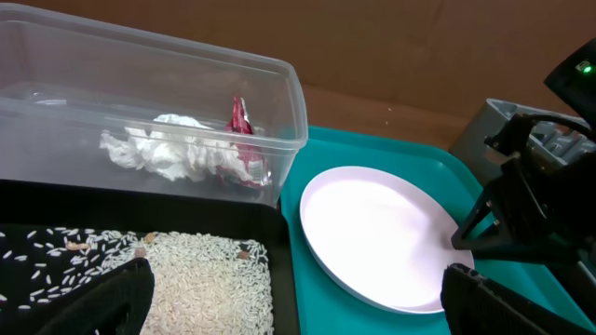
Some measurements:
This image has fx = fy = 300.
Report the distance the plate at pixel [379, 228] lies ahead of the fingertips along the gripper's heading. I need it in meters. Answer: 0.196 metres
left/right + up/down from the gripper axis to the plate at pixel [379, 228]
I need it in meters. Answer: right: 0.088 metres, down: 0.131 metres
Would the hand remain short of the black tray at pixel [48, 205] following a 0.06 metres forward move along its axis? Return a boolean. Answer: true
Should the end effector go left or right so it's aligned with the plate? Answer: right
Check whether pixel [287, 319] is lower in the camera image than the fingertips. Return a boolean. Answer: true
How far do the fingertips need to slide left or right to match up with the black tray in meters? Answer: left: 0.196 metres
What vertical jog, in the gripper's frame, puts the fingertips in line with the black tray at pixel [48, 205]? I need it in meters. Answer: down: 0.057 metres
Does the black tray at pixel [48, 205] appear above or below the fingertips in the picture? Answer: above
